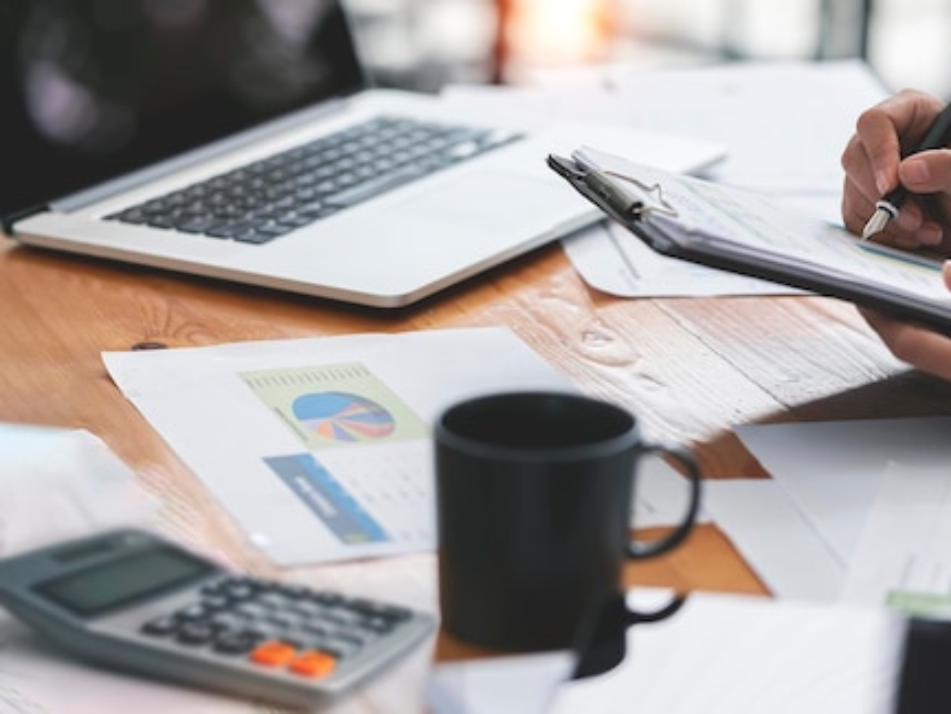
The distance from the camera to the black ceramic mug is 1.06 m.
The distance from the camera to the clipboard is 1.31 m.
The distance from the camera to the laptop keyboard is 1.64 m.
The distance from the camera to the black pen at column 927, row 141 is 1.54 m.
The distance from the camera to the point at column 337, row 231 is 1.54 m.
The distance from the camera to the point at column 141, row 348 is 1.39 m.
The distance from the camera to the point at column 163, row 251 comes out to 1.51 m.
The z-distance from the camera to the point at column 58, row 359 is 1.39 m.
